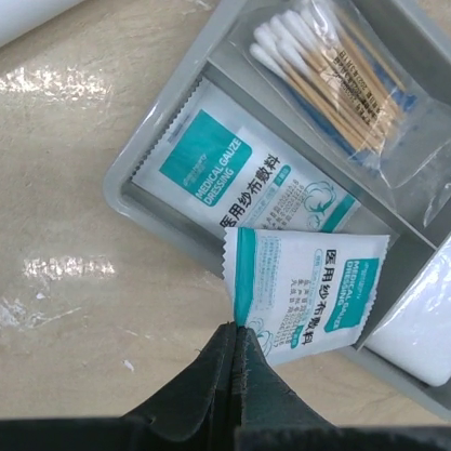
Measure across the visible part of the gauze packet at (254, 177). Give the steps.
Physical size ~ 5.8 cm
Opposite edges: (213, 232), (282, 141)
Size in the image = sqrt((282 - 213)**2 + (232 - 141)**2) = 114 px
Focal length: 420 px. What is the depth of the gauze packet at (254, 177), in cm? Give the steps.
Depth = focal length * physical size / size in the image = 420 * 5.8 / 114 = 21.4 cm
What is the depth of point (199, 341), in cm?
23.5
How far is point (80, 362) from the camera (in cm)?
22.4
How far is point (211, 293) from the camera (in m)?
0.23
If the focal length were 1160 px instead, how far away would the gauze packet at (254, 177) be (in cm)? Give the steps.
Depth = focal length * physical size / size in the image = 1160 * 5.8 / 114 = 59.0 cm
